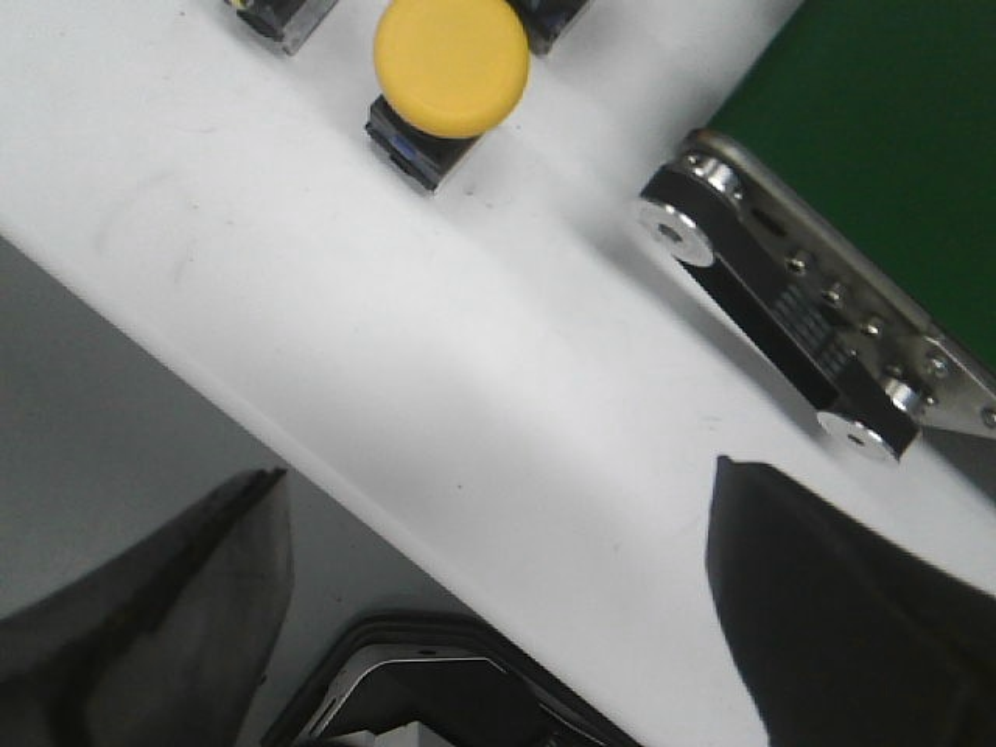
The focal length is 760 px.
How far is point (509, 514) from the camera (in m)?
0.261
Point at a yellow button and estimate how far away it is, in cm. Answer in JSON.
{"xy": [452, 58], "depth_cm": 18.4}
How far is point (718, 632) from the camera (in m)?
0.272
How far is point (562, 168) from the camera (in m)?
0.264
